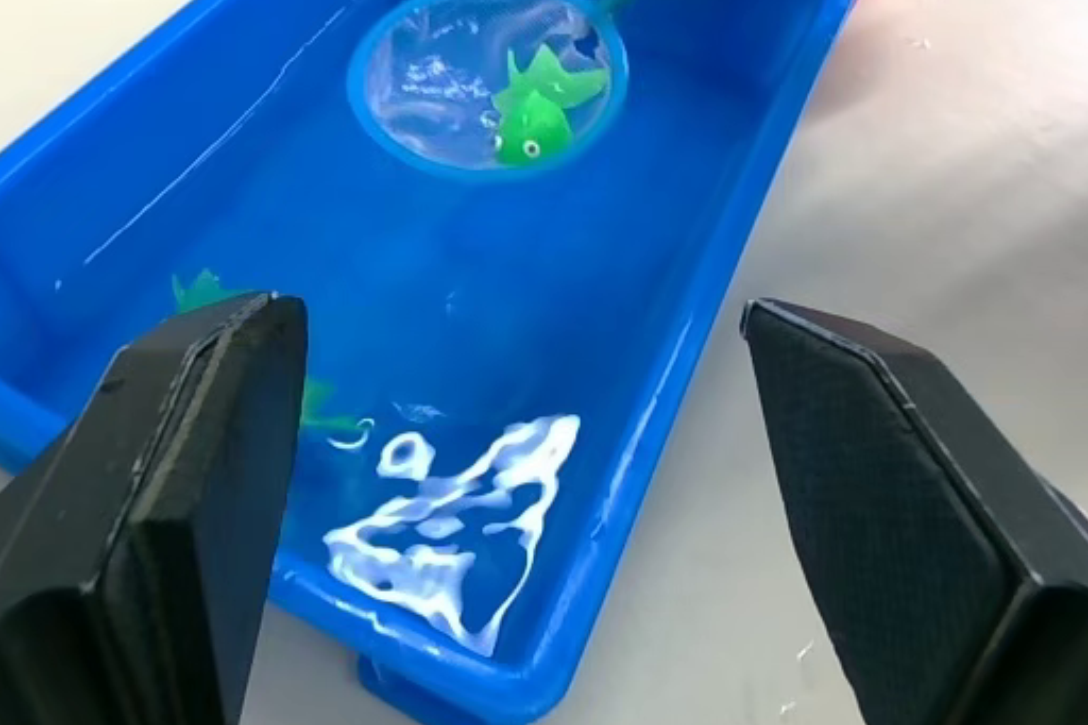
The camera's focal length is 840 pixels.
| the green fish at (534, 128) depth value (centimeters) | 22.7 |
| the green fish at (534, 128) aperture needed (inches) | 0.9 |
